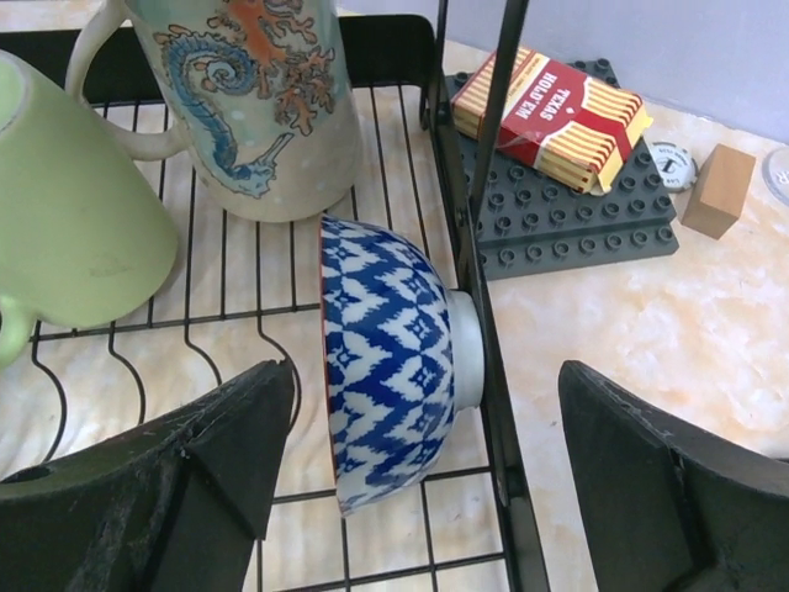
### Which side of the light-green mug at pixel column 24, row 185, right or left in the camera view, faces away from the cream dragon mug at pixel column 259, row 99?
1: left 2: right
1

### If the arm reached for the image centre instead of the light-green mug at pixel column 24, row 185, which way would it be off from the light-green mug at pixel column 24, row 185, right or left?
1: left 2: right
2

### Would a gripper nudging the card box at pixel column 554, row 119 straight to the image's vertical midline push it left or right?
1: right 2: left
2

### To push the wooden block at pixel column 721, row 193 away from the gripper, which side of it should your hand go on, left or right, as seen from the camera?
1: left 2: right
1

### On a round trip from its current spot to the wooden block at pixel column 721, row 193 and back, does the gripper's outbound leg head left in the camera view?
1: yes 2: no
2

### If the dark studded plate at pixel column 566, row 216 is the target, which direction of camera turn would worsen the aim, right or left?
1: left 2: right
1

